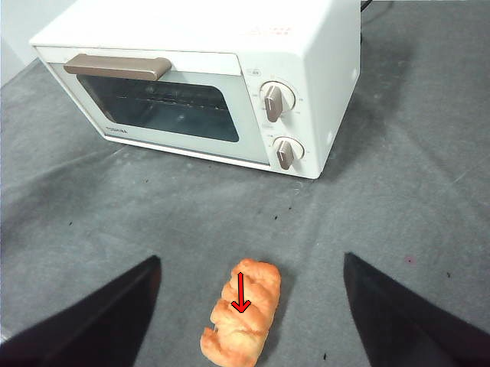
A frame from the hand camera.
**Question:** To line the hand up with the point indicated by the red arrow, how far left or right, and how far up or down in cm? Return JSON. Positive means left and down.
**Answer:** {"left_cm": 1.0, "down_cm": 16.3}

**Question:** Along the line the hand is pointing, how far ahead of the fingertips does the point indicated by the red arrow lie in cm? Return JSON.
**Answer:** {"result_cm": 16.2}

